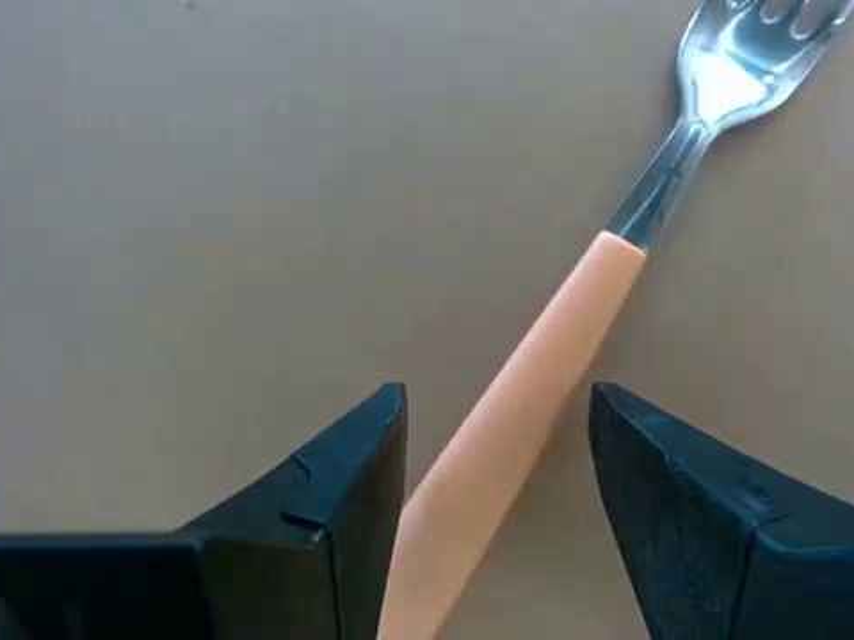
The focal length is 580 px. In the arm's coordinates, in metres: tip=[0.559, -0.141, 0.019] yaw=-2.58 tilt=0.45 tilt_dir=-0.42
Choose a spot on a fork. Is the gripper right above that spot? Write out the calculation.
Fork: pixel (518, 408)
Where the gripper would land: (523, 412)
Error right in the picture ≈ -0.001 m
Error up in the picture ≈ 0.001 m
Picture right, in the arm's axes = (cos(yaw), sin(yaw)) = (cos(-2.58), sin(-2.58)) = (-0.846, -0.533)
Picture up, in the arm's axes = (-sin(yaw), cos(yaw)) = (0.533, -0.846)
Move = error right × picture right + error up × picture up = -0.001 × (-0.846, -0.533) + 0.001 × (0.533, -0.846) = (0.001, 0.000) m
Goal = tip + move = (0.559, -0.141) + (0.001, 0.000) = (0.560, -0.141) m
Distance to move = √(0.001² + 0.000²) = 0.001 m
Lined up (within 0.02 m)? 0.001 < 0.02, so yes
